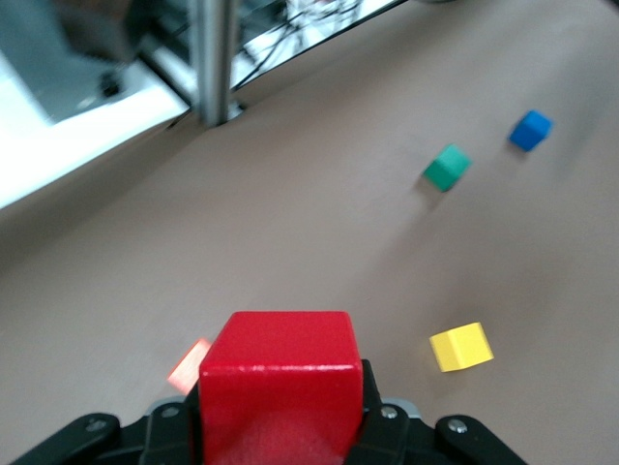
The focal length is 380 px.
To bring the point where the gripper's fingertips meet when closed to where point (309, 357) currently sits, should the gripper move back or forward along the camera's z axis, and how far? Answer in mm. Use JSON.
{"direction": "back", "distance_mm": 46}

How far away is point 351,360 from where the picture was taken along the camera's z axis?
0.12 m

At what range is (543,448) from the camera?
494 millimetres

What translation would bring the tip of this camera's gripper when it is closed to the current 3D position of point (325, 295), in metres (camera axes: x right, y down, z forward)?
(0.028, 0.017, 0.342)

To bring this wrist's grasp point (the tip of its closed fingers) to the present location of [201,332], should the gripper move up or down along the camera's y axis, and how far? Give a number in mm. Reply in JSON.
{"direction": "down", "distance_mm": 53}

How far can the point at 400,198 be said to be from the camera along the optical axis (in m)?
0.60

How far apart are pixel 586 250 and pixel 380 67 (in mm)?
500

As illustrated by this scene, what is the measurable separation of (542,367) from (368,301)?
0.28 metres

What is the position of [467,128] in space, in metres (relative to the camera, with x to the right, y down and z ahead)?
(0.293, -0.205, 0.705)

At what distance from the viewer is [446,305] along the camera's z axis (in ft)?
1.79

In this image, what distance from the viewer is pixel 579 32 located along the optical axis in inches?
38.16

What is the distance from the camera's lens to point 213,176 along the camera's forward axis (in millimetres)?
534

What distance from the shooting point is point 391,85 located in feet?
2.29

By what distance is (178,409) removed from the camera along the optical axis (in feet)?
0.38

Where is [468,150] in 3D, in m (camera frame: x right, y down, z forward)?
(0.285, -0.157, 0.681)

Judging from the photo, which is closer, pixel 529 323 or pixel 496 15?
pixel 529 323

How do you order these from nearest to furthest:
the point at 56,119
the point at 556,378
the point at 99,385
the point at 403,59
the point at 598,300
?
the point at 99,385, the point at 56,119, the point at 556,378, the point at 598,300, the point at 403,59

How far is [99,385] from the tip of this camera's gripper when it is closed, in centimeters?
33.8

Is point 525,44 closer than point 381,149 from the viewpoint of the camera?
No

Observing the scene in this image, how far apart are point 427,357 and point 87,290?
1.431ft

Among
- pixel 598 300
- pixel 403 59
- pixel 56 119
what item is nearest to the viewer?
pixel 56 119

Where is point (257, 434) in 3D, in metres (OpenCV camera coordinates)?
(-0.017, 0.061, 0.115)

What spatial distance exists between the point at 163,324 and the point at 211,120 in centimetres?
29.6

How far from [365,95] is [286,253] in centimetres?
34.1

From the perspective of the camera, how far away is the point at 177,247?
48.4 centimetres

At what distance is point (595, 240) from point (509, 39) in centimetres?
51.3

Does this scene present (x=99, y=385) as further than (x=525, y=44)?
No
